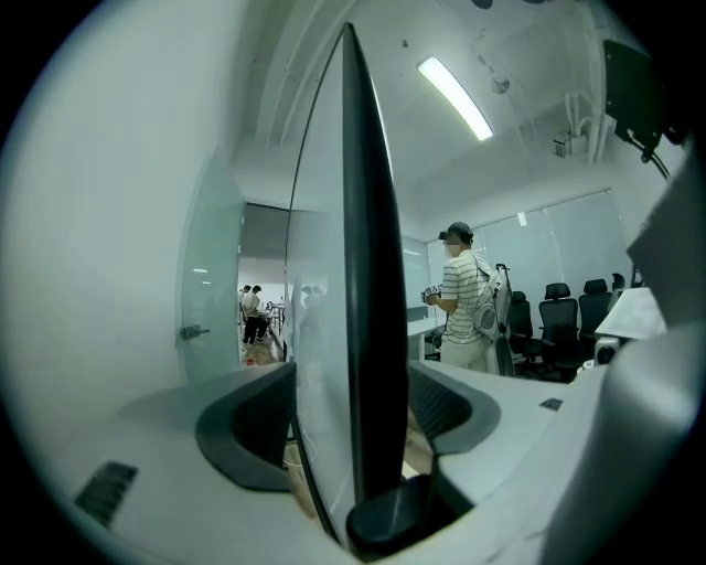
**Question:** What depth would a depth sensor at the camera report for pixel (427,326)? Use a full sentence.
**Answer:** In camera coordinates, pixel (427,326) has a depth of 240 centimeters.

**Question:** Give me the depth of pixel (265,203). Use a full sentence.
**Answer:** In camera coordinates, pixel (265,203) has a depth of 176 centimeters.

**Question:** Is it more than 60 centimeters from the camera to pixel (211,217)?
**Answer:** yes

**Question:** What's the camera depth reading for pixel (399,190)? Use a full sentence.
**Answer:** Pixel (399,190) appears at a camera distance of 306 centimeters.

**Question:** Distance to pixel (452,206) exceeds distance to pixel (297,139) by how much? Use a full sentence.
**Answer:** The distance from the camera to pixel (452,206) exceeds that to pixel (297,139) by 82 centimeters.

